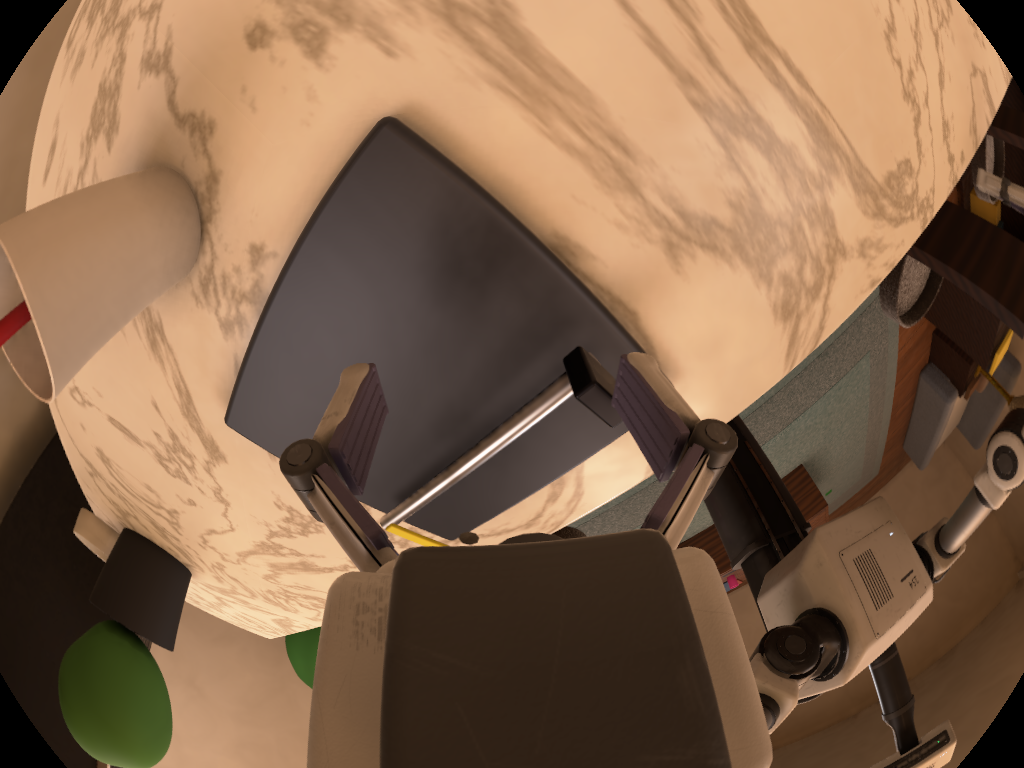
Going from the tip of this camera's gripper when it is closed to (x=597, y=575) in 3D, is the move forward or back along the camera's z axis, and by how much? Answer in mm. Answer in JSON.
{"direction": "back", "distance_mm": 105}

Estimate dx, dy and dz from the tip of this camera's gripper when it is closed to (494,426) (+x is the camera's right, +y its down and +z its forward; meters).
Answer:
(-0.007, 0.027, 0.081)

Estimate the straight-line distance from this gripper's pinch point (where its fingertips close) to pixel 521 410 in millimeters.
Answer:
53

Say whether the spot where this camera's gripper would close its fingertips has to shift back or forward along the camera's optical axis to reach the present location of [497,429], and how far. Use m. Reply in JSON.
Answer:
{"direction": "forward", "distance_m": 0.057}

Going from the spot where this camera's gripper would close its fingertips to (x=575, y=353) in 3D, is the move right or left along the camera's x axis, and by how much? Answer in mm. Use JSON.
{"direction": "right", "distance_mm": 33}

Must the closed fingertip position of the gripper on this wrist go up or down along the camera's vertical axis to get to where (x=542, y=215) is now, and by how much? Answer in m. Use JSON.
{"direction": "up", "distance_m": 0.080}

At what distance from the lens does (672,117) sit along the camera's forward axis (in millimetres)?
126

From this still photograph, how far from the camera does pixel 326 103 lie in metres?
0.112

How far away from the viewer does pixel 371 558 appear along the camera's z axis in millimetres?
72

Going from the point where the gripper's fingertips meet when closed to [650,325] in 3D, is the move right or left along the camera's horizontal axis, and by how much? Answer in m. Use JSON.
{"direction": "right", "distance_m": 0.086}

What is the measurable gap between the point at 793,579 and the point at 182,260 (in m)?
0.779

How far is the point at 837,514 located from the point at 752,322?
5.608 meters

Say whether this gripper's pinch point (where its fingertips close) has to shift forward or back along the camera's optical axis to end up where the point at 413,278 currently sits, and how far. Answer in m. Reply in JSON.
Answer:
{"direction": "forward", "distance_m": 0.020}

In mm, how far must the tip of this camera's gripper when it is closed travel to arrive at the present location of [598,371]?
47

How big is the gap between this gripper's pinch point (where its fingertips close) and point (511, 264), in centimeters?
5.7

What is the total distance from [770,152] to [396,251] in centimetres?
21.1

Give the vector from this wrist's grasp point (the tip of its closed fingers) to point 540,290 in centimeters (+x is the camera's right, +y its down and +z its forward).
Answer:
(1.7, -4.4, 2.9)

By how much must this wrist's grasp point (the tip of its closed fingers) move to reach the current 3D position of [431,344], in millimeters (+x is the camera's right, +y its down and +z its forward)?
(-38, -19, 43)

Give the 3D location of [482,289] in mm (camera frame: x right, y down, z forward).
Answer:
(-14, -45, 163)

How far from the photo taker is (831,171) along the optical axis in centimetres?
13.2
